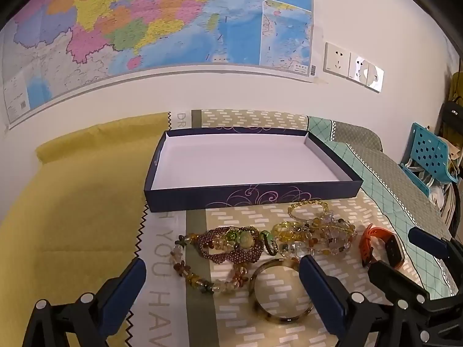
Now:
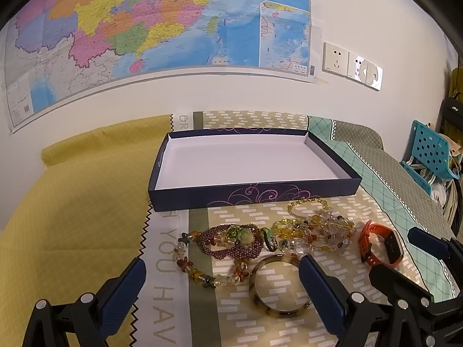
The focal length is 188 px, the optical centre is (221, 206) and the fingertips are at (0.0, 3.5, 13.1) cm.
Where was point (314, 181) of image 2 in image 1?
[314, 183]
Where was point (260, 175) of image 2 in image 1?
[260, 176]
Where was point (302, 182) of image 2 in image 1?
[303, 183]
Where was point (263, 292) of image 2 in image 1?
[263, 297]
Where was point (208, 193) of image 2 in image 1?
[207, 194]
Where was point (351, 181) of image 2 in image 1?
[352, 183]
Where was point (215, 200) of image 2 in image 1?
[213, 202]
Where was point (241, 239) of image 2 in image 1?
[240, 243]
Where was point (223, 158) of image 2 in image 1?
[222, 158]
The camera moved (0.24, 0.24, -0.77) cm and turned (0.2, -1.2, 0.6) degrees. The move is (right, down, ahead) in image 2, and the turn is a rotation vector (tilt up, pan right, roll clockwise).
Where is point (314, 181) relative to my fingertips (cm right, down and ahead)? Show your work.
Match in image 1: (314, 183)
Lens distortion: too large to triangulate
Estimated depth ≈ 21.4 cm
Right of the camera ≈ 11.6 cm
Down from the camera ≈ -3.1 cm
From the fingertips = (right, down, depth) - fingertips = (11.6, -3.1, 21.4) - (0.0, 3.5, 13.1) = (11.6, -6.6, 8.3) cm
Would closing now pinch that exact spot? no
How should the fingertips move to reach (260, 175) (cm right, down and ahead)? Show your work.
Match in image 1: (260, 176)
Lens distortion: small
Corrected for the turn = (260, 176) rotated by (-0.2, 1.2, -0.6) degrees = (264, 176)
Parallax in x = 264 - 260 = 4 px, too small to triangulate
Estimated depth ≈ 27.5 cm
Right of the camera ≈ 5.9 cm
Down from the camera ≈ -4.6 cm
From the fingertips = (right, down, depth) - fingertips = (5.9, -4.6, 27.5) - (0.0, 3.5, 13.1) = (5.9, -8.1, 14.4) cm
Would closing now pinch that exact spot? no
